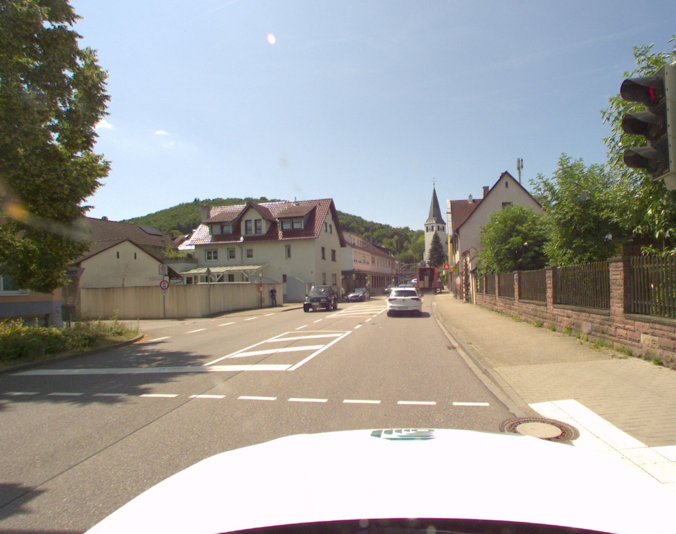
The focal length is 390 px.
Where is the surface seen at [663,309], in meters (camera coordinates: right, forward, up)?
(5.35, 5.67, -0.68)

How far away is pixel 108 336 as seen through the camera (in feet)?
44.1

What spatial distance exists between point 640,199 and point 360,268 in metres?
51.9

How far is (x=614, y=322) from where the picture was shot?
6.96 metres

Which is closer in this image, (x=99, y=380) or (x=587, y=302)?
(x=99, y=380)

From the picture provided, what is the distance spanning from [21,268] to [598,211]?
1782 centimetres

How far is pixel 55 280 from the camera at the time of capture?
1428cm

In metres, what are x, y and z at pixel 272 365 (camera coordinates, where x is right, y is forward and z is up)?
(-1.21, 7.81, -1.89)

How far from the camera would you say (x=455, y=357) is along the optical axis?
7.90 metres

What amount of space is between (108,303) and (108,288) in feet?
2.87

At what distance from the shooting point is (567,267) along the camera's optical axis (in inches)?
376

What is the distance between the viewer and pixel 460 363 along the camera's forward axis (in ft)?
24.1

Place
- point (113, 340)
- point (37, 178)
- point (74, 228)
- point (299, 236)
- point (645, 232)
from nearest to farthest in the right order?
point (645, 232), point (37, 178), point (74, 228), point (113, 340), point (299, 236)

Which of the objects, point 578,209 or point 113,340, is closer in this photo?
point 578,209

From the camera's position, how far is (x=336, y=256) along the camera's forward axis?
49509 millimetres

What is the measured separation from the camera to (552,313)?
1018 centimetres

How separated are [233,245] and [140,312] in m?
19.6

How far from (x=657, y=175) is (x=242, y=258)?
4415 centimetres

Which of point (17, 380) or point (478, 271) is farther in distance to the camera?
point (478, 271)

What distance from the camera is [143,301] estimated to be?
1052 inches

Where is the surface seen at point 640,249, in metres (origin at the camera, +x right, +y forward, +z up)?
(5.73, 6.63, 0.35)

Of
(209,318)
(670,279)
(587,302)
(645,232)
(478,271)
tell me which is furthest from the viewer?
(209,318)

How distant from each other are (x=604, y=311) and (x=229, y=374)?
24.3ft
